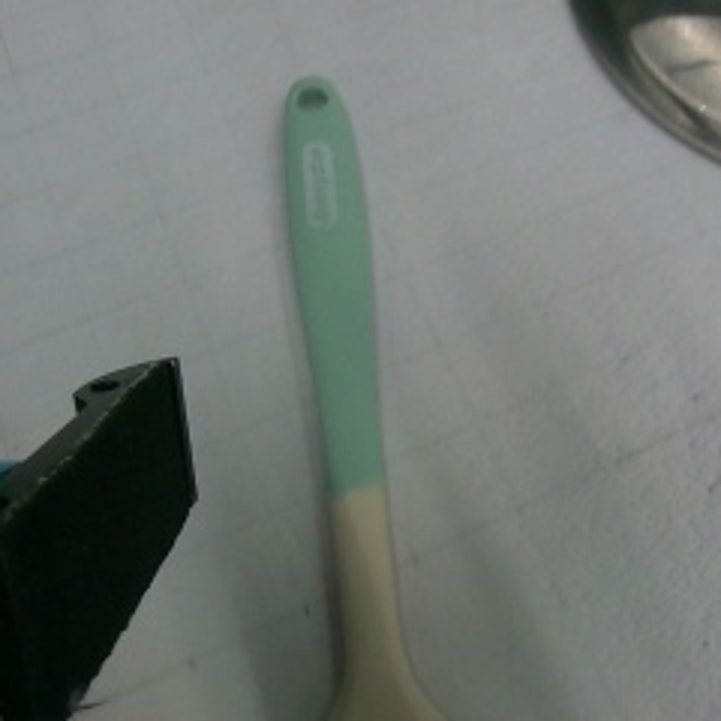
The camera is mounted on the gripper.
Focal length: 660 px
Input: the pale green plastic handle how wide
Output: 1.7 cm
